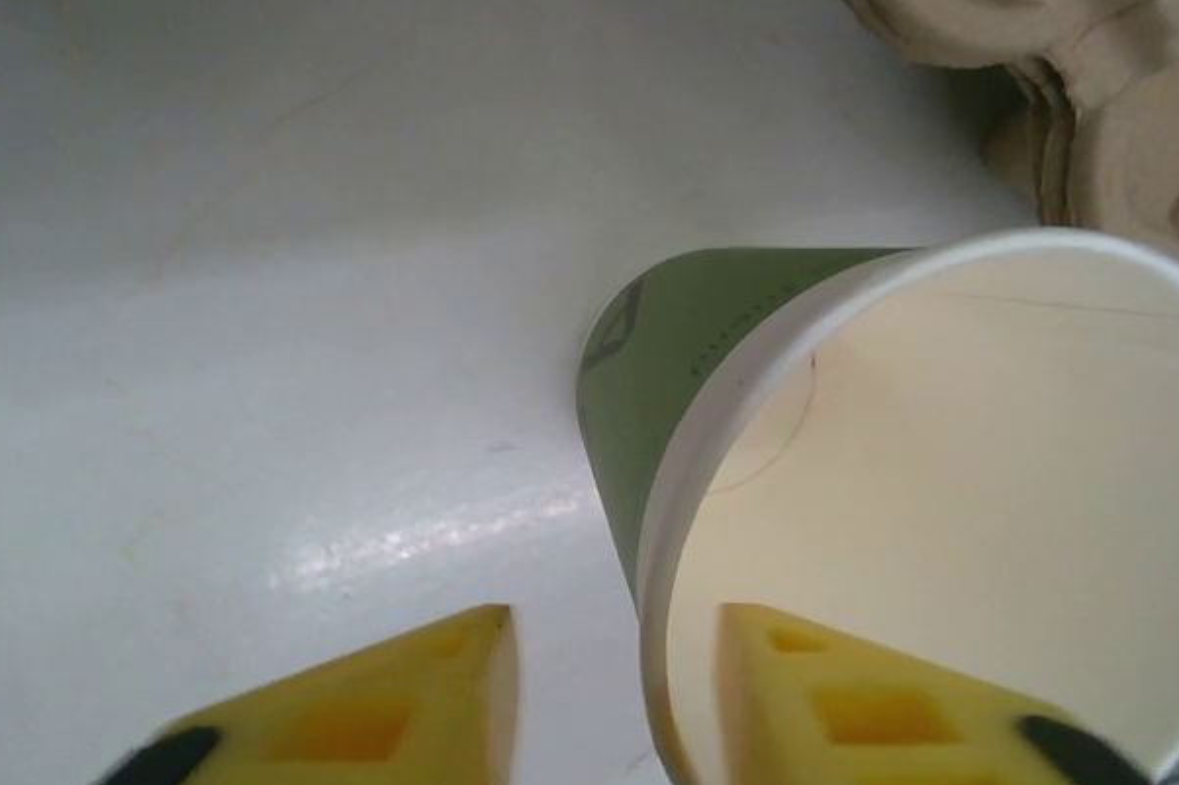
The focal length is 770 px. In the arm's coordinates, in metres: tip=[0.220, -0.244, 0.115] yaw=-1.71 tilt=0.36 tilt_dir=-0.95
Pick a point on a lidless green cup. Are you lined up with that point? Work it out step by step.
Lidless green cup: at (1037, 427)
Spot straight below the gripper: (617, 643)
Offset right in the image ≈ 0.079 m
Offset up in the image ≈ 0.014 m
Image right, in the arm's axes = (cos(yaw), sin(yaw)) = (cos(-1.71), sin(-1.71)) = (-0.139, -0.990)
Image up, in the arm's axes = (-sin(yaw), cos(yaw)) = (0.990, -0.139)
Move = offset right · image right + offset up · image up = 0.079 · (-0.139, -0.990) + 0.014 · (0.990, -0.139) = (0.003, -0.080) m
Goal = tip + move = (0.220, -0.244) + (0.003, -0.080) = (0.223, -0.324) m
Distance to move = √(0.003² + (-0.080)²) = 0.080 m
Lined up (within 0.02 m)? 0.080 ≥ 0.02, so no
